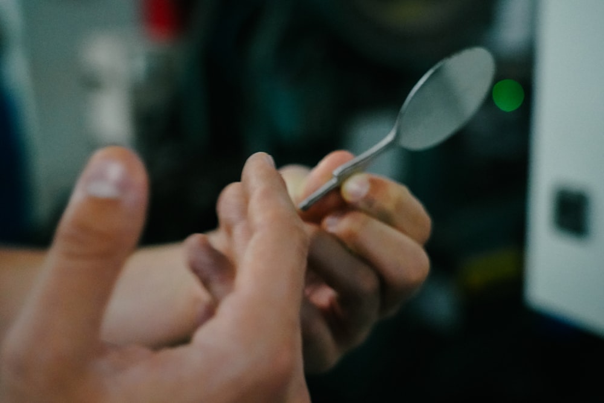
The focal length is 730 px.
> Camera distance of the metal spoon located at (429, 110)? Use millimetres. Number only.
253
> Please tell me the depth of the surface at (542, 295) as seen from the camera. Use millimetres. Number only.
311
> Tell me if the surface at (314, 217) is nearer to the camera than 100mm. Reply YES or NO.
NO
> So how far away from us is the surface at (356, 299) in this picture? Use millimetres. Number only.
276
